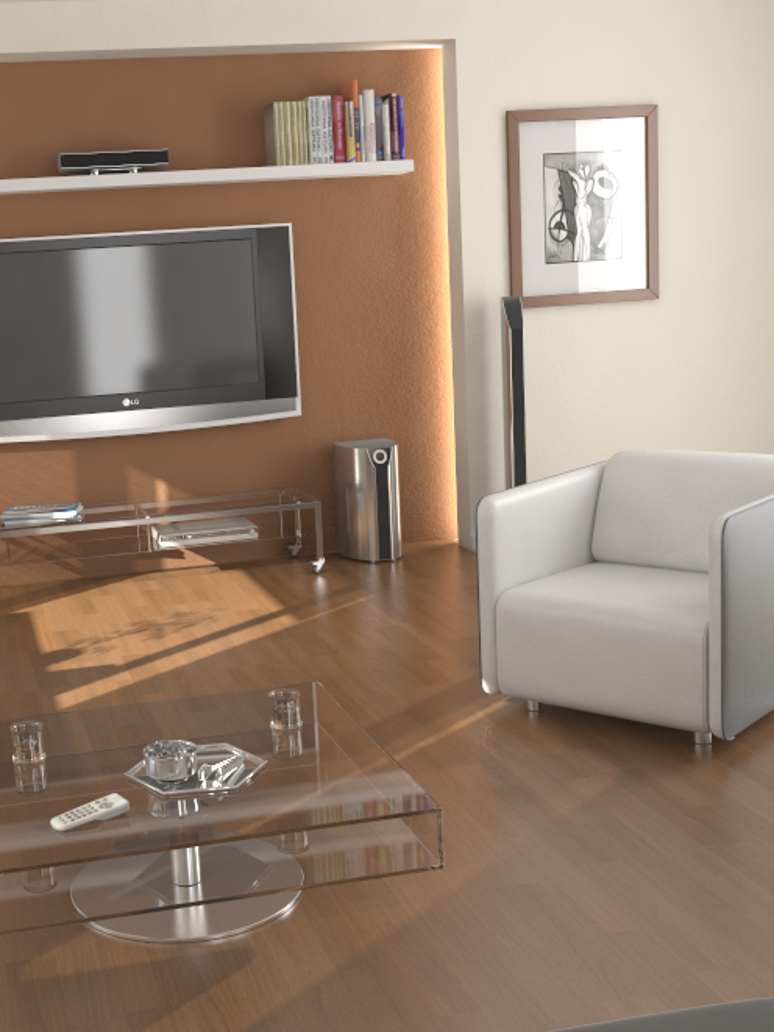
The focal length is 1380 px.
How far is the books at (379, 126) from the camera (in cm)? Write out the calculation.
Opposite edges: (379, 100), (381, 160)
Actual size ≈ 27.1 cm
Size in the image = √((381 − 379)² + (160 − 100)²) = 60 px
Depth = focal length × actual size ÷ size in the image = 1380 × 27.1 ÷ 60 = 623.3 cm
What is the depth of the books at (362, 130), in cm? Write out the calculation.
Opposite edges: (361, 93), (363, 161)
Actual size ≈ 31.0 cm
Size in the image = √((363 − 361)² + (161 − 93)²) = 68 px
Depth = focal length × actual size ÷ size in the image = 1380 × 31.0 ÷ 68 = 629.1 cm
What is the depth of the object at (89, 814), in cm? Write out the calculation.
Opposite edges: (52, 828), (127, 799)
Actual size ≈ 16.3 cm
Size in the image = √((127 − 52)² + (828 − 799)²) = 80 px
Depth = focal length × actual size ÷ size in the image = 1380 × 16.3 ÷ 80 = 281.2 cm
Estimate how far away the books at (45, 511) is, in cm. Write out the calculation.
Opposite edges: (0, 515), (82, 511)
Actual size ≈ 36.0 cm
Size in the image = √((82 − 0)² + (515 − 511)²) = 82 px
Depth = focal length × actual size ÷ size in the image = 1380 × 36.0 ÷ 82 = 605.9 cm
